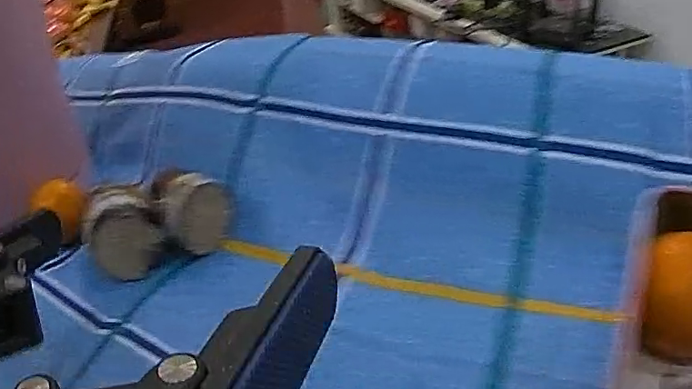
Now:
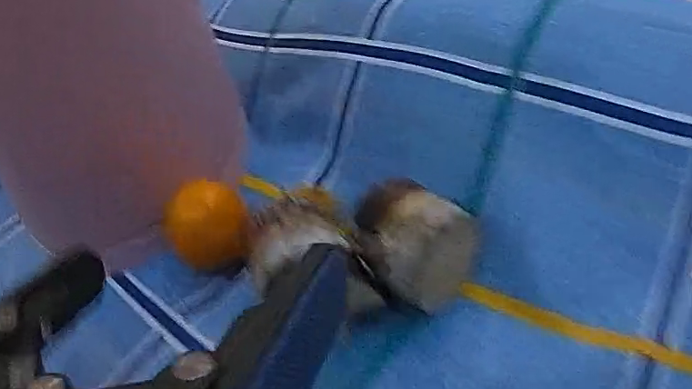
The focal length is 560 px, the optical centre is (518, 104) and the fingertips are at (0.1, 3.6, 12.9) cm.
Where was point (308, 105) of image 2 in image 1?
[130, 138]
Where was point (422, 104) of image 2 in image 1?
[200, 126]
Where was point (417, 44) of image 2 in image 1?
[200, 86]
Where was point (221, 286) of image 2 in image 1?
[69, 253]
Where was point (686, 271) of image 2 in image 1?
[369, 216]
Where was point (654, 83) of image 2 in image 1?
[347, 94]
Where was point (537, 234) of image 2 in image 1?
[270, 202]
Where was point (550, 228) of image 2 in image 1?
[279, 197]
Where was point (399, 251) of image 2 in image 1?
[171, 204]
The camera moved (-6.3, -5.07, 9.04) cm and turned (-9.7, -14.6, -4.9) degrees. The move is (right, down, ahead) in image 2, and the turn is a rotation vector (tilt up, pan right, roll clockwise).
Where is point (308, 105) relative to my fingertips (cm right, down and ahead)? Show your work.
In image 1: (130, 138)
Lens distortion: noticeable, but triangulation still works here
Corrected for the turn = (130, 138) rotated by (9.7, 14.6, 4.9) degrees = (313, 20)
Parallax in y = 20 - 105 = -85 px
Pixels from centre = 20 - 104 = -84 px
Depth = (focal length * move down - pixels from centre * move ahead) / parallax = (560 * (-5.07) - (-84) * 9.04) / (-85) = (-2839.2 - (-759.36)) / (-85) = -2079.84 / (-85) = 24.5 cm
Right of the camera: about -9.6 cm
Down from the camera: about 0.1 cm
From the fingertips = (right, down, depth) - fingertips = (-9.6, 0.1, 24.5) - (0.1, 3.6, 12.9) = (-9.7, -3.5, 11.6) cm
Would the fingertips close on that exact spot? no
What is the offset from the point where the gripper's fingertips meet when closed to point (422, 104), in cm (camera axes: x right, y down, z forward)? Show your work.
In image 1: (200, 126)
Lens distortion: noticeable, but triangulation still works here
Corrected for the turn = (200, 126) rotated by (9.7, 14.6, 4.9) degrees = (369, 14)
Parallax in y = 14 - 104 = -90 px
Pixels from centre = 14 - 104 = -90 px
Depth = (focal length * move down - pixels from centre * move ahead) / parallax = (560 * (-5.07) - (-90) * 9.04) / (-90) = (-2839.2 - (-813.6)) / (-90) = -2025.6 / (-90) = 22.5 cm
Right of the camera = (x - centre x) * depth / focal length = (422 - 518) * 22.5 / 560 = -3.9 cm
Down from the camera = (y - centre y) * depth / focal length = (104 - 104) * 22.5 / 560 = 0.0 cm
From the fingertips = (right, down, depth) - fingertips = (-3.9, 0.0, 22.5) - (0.1, 3.6, 12.9) = (-4.0, -3.6, 9.6) cm
Would the fingertips close on that exact spot? no
